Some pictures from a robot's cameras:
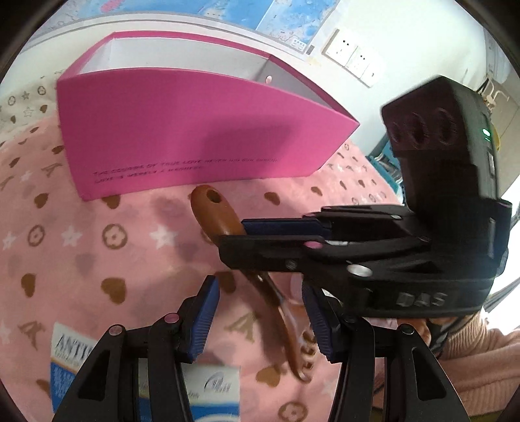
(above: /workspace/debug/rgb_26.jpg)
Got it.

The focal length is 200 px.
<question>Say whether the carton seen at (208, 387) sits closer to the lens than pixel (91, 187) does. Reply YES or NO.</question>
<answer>YES</answer>
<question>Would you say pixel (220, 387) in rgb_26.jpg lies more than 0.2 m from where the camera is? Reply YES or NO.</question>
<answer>NO</answer>
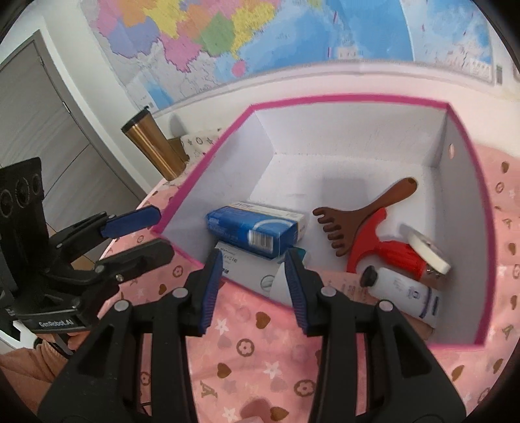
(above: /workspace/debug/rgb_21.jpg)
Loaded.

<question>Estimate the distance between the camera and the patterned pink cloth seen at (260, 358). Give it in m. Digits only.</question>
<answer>0.160</answer>
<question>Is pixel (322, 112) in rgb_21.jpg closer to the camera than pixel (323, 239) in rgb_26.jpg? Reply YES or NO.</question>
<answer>NO</answer>
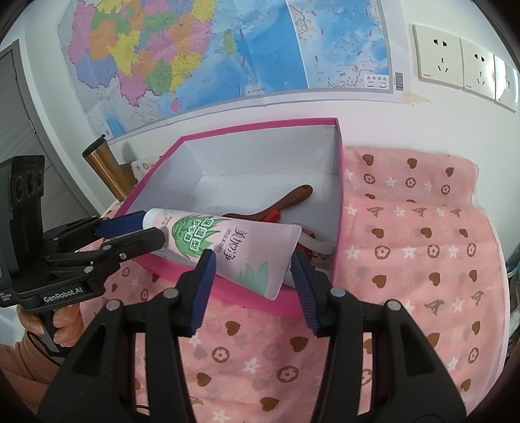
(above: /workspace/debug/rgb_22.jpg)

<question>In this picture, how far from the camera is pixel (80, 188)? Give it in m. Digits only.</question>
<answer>1.057</answer>
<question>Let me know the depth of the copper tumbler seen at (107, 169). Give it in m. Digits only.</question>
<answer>0.441</answer>
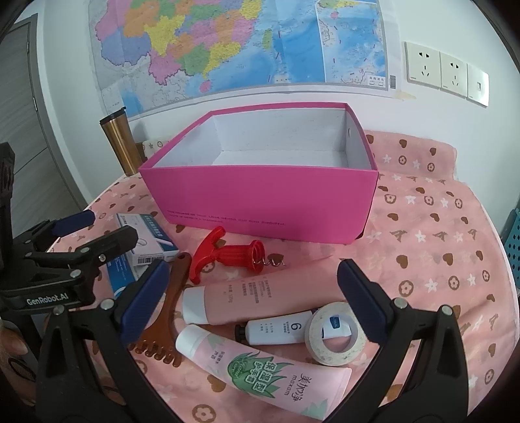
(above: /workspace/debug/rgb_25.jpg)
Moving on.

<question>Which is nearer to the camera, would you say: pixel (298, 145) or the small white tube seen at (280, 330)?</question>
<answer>small white tube seen at (280, 330)</answer>
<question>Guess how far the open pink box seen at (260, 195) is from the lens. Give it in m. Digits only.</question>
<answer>0.207</answer>
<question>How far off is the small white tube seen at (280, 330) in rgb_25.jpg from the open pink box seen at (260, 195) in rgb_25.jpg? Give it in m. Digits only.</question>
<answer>0.132</answer>
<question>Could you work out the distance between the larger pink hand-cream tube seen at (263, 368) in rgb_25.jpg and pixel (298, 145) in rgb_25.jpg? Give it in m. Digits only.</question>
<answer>0.389</answer>
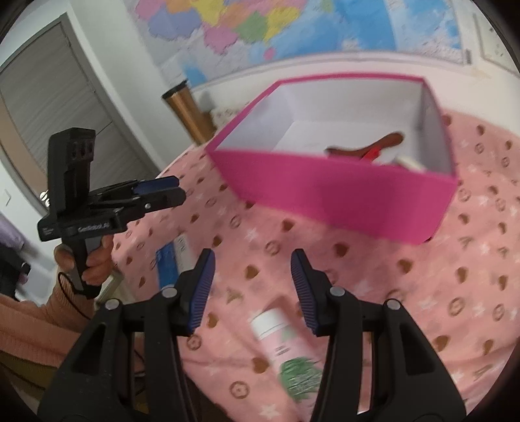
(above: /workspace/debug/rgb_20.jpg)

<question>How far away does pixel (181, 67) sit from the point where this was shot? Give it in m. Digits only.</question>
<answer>0.535</answer>
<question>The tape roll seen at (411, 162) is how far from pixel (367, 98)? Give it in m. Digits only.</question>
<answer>0.177</answer>
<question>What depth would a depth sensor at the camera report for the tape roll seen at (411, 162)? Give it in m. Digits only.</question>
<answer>0.171</answer>
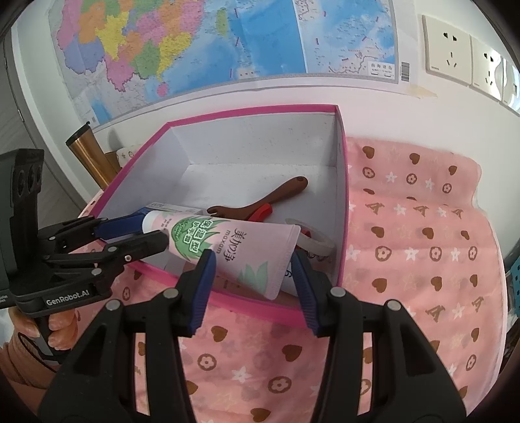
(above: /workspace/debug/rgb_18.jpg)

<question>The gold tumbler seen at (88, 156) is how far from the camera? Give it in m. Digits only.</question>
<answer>0.377</answer>
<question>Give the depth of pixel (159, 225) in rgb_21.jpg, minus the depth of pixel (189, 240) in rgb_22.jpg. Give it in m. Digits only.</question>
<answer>0.053</answer>
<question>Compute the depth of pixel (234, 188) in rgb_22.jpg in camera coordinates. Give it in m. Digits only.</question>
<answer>0.373</answer>
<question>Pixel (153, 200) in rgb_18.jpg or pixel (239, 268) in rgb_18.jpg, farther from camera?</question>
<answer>pixel (153, 200) in rgb_18.jpg</answer>
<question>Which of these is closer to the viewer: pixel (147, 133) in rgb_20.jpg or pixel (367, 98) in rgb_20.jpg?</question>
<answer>pixel (367, 98) in rgb_20.jpg</answer>
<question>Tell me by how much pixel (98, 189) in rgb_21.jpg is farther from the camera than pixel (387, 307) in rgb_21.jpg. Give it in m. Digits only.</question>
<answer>1.031</answer>
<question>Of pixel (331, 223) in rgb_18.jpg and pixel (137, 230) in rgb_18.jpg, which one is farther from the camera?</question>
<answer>pixel (331, 223) in rgb_18.jpg</answer>
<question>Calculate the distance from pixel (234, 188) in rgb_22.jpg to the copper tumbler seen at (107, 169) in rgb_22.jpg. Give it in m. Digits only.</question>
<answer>0.377</answer>
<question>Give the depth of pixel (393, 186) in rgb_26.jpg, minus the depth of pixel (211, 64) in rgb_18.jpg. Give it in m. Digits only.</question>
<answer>0.489</answer>
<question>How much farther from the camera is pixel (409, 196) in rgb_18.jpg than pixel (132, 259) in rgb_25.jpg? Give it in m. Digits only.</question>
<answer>0.043</answer>
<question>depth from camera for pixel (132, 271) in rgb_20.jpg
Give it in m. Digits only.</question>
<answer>0.306</answer>
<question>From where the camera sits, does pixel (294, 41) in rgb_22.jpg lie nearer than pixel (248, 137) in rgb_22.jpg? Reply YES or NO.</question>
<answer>YES</answer>
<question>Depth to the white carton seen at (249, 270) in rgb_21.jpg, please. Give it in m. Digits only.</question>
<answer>0.211</answer>
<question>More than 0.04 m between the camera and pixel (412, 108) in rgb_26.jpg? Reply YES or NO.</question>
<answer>YES</answer>
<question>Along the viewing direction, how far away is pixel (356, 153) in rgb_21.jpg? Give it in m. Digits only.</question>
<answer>0.262</answer>
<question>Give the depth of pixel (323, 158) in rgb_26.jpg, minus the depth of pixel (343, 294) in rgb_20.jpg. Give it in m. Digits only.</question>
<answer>0.172</answer>
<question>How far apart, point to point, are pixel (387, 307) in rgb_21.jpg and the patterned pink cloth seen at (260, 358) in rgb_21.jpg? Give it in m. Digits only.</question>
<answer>0.160</answer>
